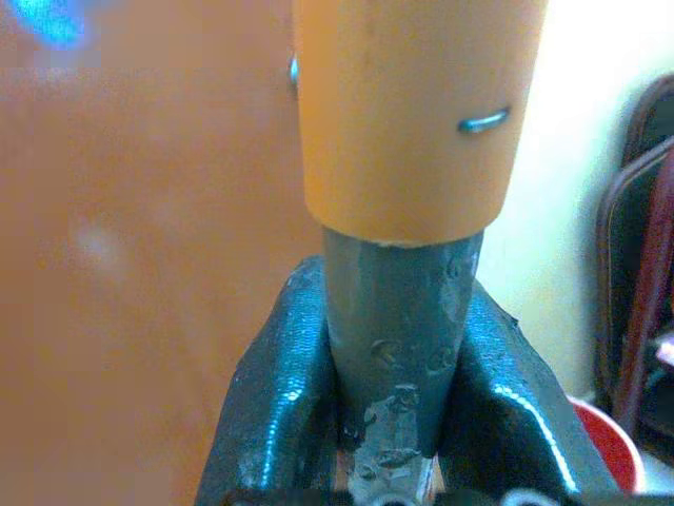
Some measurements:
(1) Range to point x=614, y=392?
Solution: 89.9 cm
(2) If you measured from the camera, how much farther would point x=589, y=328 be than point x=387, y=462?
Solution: 86.3 cm
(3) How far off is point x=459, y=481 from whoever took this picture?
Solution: 6.8 cm
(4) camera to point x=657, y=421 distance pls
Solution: 87.8 cm
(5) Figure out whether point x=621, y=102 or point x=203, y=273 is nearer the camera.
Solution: point x=203, y=273
